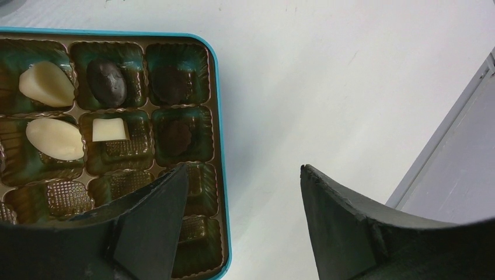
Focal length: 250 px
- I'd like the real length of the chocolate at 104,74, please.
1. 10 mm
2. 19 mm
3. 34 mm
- 3
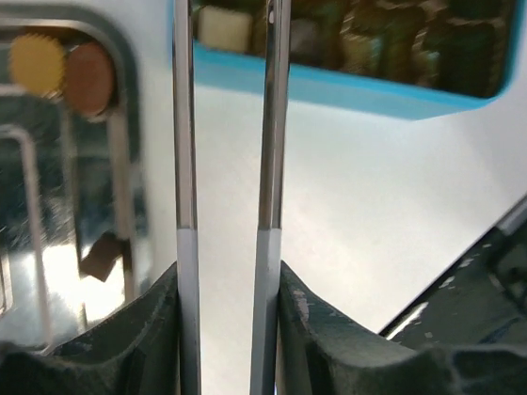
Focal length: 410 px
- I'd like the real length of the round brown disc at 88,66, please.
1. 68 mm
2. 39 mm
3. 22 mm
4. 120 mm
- 2
